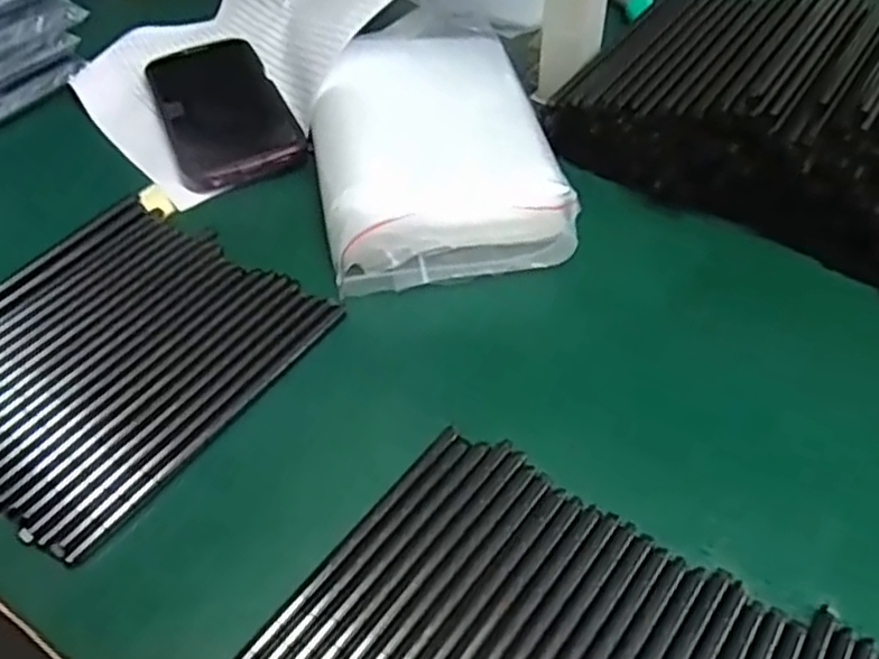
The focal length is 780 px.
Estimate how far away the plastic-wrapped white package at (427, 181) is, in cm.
48.2
